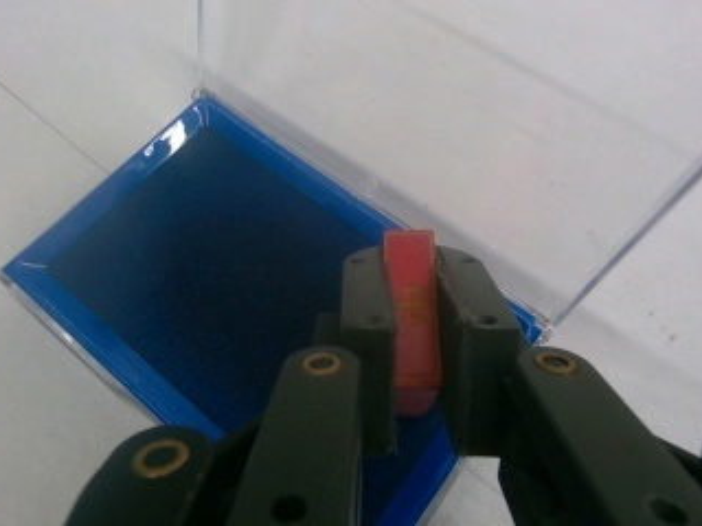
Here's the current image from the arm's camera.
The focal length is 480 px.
> distance from camera to the blue case at column 220, row 286?
[a] 25.7 cm
[b] 13.7 cm
[b] 13.7 cm
> distance from camera to the spot at column 571, row 139?
[a] 17.2 cm
[b] 11.4 cm
[a] 17.2 cm
> distance from camera to the spot at column 472, row 110?
[a] 11.3 cm
[b] 17.8 cm
[b] 17.8 cm
> distance from camera to the spot at column 347, row 73?
[a] 18.7 cm
[b] 33.0 cm
[a] 18.7 cm
> distance from camera to the spot at column 553, row 397?
[a] 2.6 cm
[b] 6.2 cm
[c] 9.6 cm
[d] 4.0 cm
[b] 6.2 cm
